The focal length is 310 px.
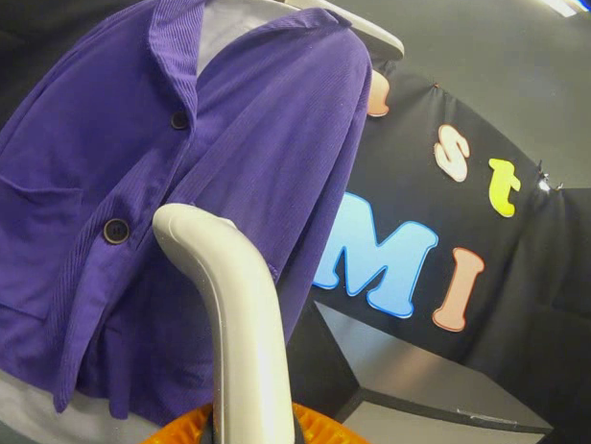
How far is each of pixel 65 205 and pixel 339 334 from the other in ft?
1.189

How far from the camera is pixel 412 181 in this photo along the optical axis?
0.933m

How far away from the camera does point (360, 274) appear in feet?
2.742

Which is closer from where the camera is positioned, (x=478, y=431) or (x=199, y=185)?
(x=199, y=185)

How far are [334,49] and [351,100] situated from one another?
3.06 inches

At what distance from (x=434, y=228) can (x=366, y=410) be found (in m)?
0.798

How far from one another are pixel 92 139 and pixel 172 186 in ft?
0.341

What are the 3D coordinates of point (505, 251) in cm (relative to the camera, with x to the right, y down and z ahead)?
(81.0, 8.6, 101.2)

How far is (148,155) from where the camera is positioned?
23.5cm

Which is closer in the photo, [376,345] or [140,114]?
[140,114]

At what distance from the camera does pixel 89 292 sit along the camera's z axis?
0.629 feet

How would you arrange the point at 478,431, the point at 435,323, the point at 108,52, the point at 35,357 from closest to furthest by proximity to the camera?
the point at 35,357
the point at 108,52
the point at 478,431
the point at 435,323

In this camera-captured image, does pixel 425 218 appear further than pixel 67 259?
Yes

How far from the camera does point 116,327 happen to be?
8.00 inches

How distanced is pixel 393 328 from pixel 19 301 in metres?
0.891

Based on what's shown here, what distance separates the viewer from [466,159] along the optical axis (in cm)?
102.3

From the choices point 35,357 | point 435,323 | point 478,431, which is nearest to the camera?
point 35,357

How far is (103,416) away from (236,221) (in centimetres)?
25.2

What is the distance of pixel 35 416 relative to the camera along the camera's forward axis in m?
0.178

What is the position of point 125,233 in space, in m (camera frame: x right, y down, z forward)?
(-0.132, 0.006, 0.221)

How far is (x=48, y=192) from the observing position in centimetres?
22.4

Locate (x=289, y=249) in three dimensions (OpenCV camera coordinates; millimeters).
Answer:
(-5, 28, 281)

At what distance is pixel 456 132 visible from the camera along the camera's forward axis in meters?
1.034
